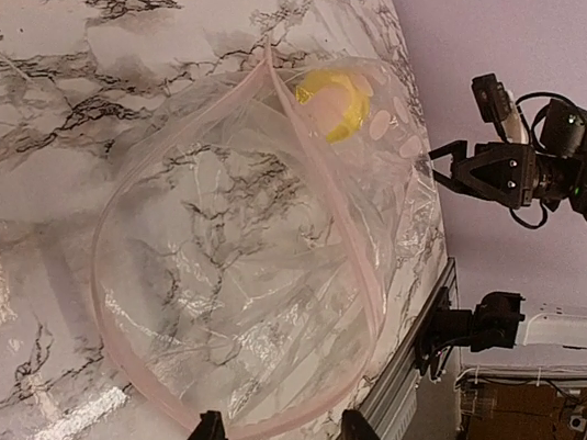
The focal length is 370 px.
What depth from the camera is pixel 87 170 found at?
157 mm

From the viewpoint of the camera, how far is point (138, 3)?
0.184 metres

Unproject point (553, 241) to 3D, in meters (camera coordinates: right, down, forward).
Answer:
(0.527, 0.039, 0.624)

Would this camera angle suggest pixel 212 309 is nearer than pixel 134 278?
No

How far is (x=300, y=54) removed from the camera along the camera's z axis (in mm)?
322

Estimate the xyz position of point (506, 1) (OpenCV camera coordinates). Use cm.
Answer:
(40.7, -41.8, 54.4)

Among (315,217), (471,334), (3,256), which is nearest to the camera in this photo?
(3,256)

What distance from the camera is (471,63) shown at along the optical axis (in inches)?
24.38

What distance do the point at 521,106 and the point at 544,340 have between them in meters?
0.418

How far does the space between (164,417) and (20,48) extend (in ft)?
0.667

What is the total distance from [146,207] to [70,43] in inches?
3.83

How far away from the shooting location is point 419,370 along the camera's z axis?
512 mm

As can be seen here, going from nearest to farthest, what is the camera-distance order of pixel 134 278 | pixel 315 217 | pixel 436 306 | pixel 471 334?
1. pixel 134 278
2. pixel 315 217
3. pixel 471 334
4. pixel 436 306

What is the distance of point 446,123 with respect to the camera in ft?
2.229

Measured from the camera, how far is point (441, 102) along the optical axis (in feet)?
2.209

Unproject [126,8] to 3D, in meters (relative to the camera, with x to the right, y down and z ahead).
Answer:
(-0.096, -0.125, 0.177)

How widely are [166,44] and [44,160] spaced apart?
10.6cm

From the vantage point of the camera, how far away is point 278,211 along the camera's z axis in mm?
273

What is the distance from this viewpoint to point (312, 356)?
29.2 centimetres

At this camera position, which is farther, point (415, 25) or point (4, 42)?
point (415, 25)

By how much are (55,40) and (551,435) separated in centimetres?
288.9

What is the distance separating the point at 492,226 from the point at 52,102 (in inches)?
29.83

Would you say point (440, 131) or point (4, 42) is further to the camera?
point (440, 131)
